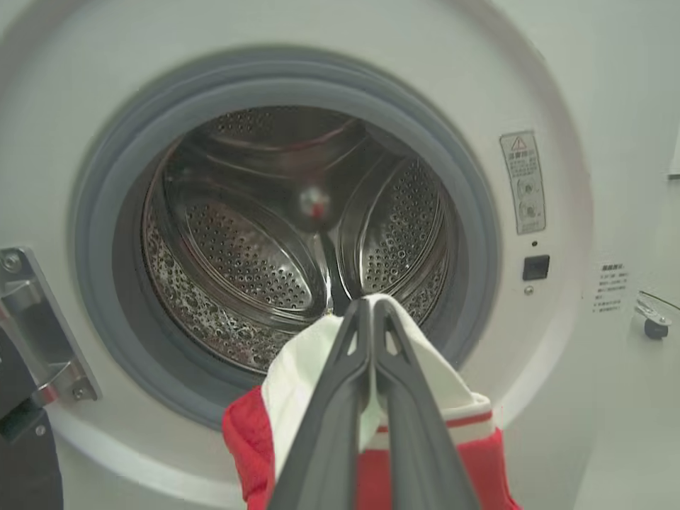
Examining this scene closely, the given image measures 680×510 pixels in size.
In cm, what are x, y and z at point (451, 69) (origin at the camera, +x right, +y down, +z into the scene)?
(6.9, -11.4, 21.0)

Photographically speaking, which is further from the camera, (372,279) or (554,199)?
(372,279)

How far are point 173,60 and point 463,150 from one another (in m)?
0.19

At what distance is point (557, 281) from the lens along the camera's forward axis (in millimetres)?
260

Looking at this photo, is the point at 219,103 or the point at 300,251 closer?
the point at 219,103

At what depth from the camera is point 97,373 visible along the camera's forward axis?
292 millimetres

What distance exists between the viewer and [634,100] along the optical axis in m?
0.21

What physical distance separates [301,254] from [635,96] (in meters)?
0.50

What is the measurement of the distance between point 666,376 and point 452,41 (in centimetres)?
97.9

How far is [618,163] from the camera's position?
0.733 ft

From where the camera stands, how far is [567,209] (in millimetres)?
239

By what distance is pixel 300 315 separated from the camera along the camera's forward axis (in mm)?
663

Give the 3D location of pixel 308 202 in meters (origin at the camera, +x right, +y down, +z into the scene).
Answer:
(-0.050, -0.086, 0.577)

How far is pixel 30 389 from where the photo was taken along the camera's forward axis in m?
0.25

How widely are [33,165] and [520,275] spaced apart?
0.36 meters

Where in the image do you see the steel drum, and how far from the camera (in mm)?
(295, 234), 608 mm

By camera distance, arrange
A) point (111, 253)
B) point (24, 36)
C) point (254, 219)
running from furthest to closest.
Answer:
point (254, 219) > point (111, 253) > point (24, 36)

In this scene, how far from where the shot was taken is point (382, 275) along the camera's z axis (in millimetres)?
627
